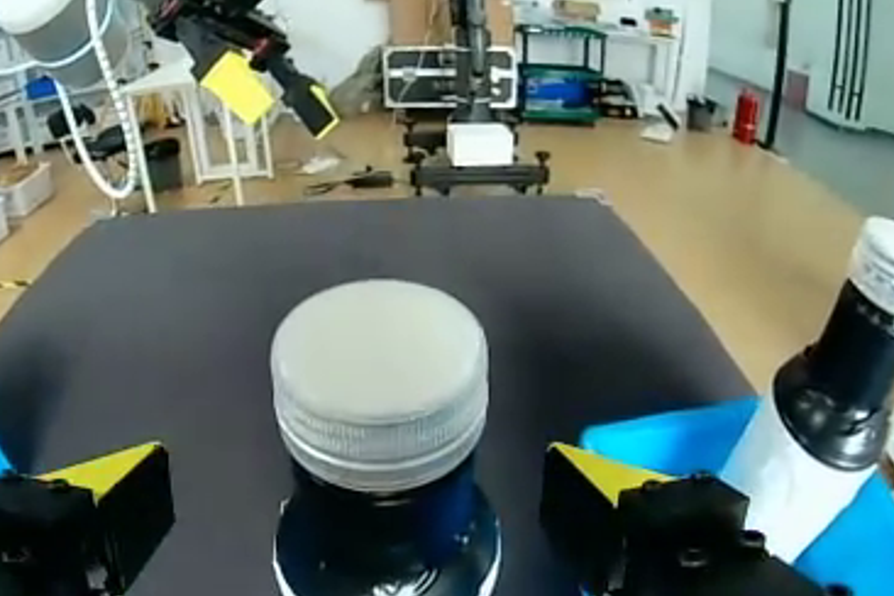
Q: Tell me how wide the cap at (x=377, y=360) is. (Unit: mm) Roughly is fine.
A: 36
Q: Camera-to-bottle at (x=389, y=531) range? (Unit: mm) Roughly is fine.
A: 93
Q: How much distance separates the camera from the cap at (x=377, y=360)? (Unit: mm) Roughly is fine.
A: 87
